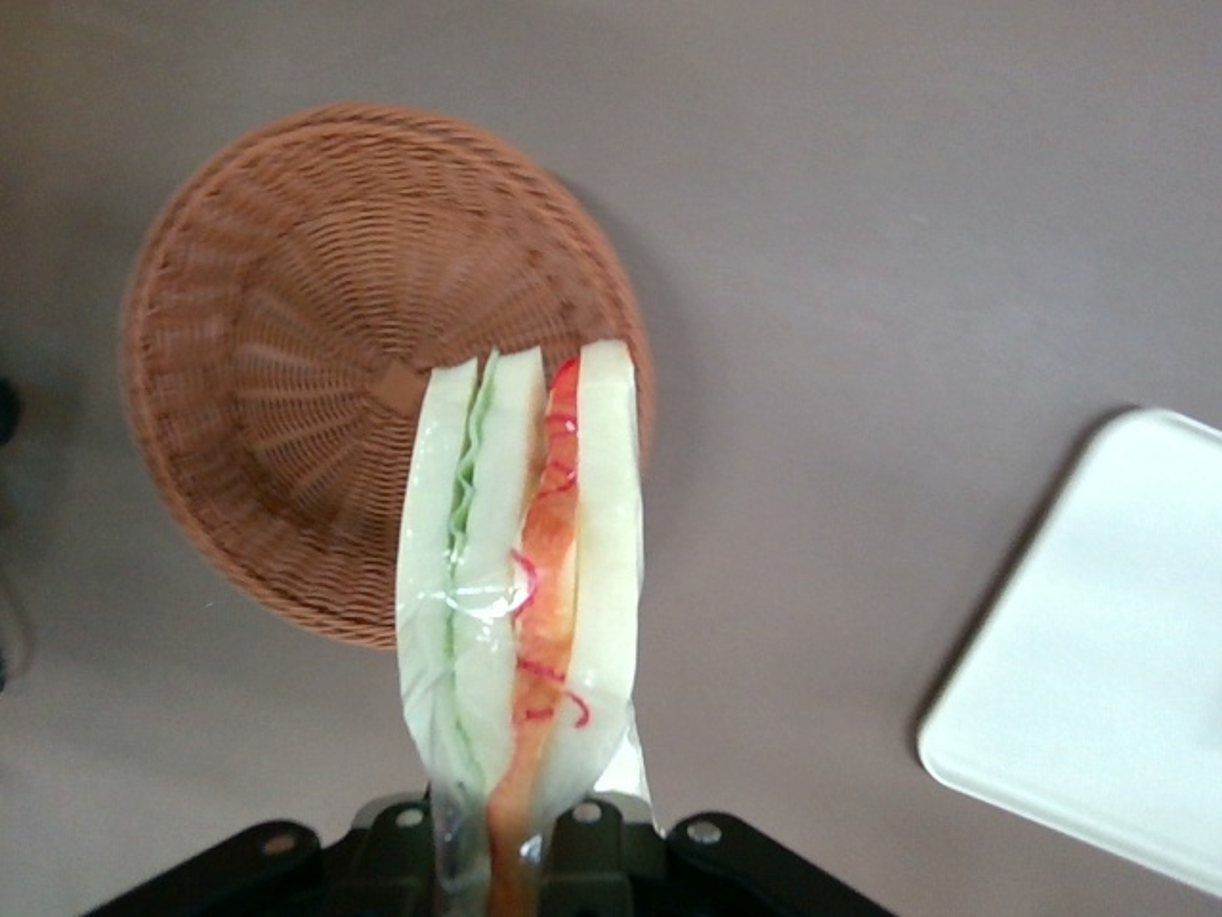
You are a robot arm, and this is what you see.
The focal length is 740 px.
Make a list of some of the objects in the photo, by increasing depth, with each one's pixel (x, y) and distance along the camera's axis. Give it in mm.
- brown wicker basket: [291, 308]; 428 mm
- white plastic tray: [1087, 702]; 464 mm

